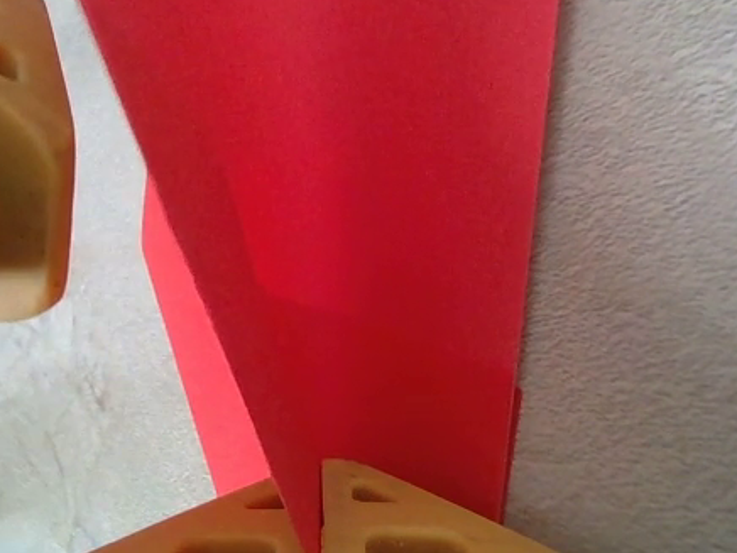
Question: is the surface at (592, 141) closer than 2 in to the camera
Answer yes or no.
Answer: No

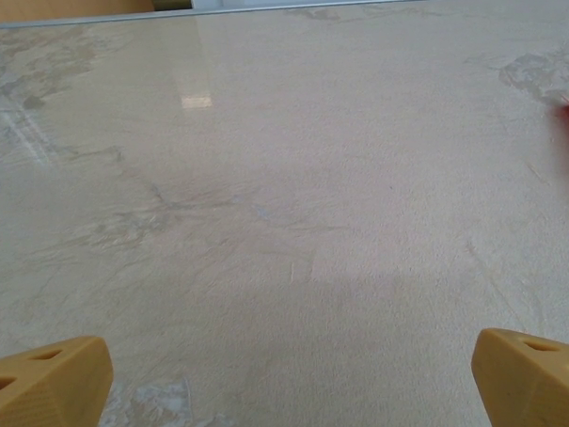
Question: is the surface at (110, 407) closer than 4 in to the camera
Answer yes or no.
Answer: No

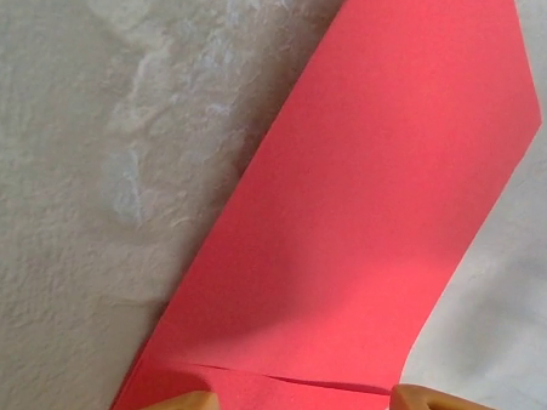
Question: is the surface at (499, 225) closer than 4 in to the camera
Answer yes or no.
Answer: No

